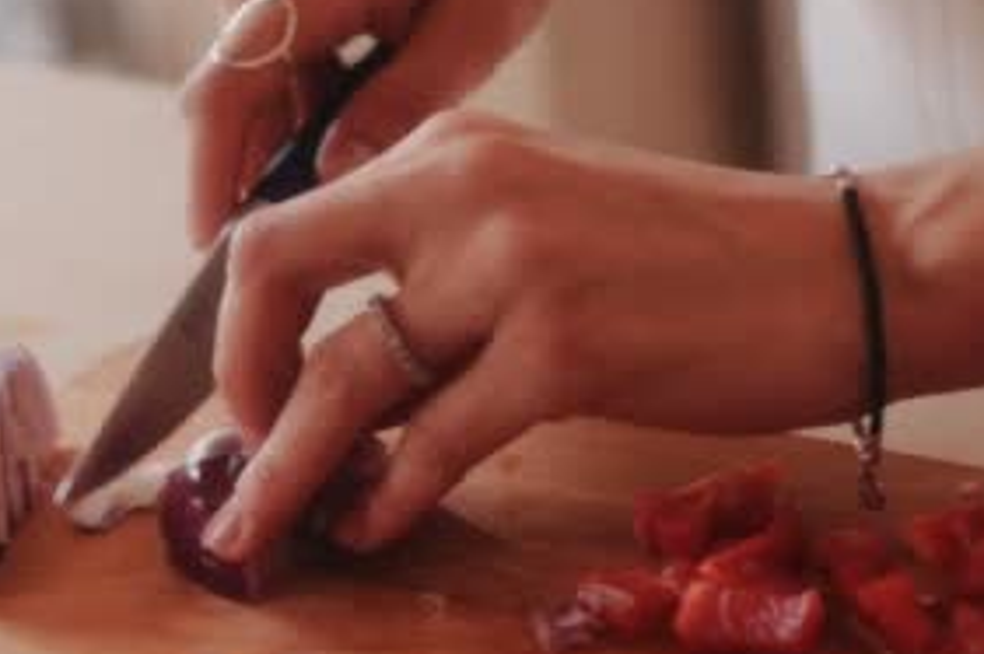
- depth of the black bracelet seen at column 870, row 340: 86.7 cm
- depth of point column 856, row 208: 86.8 cm
- depth of the knife seen at column 197, row 309: 96.9 cm
- depth of point column 246, row 372: 91.7 cm
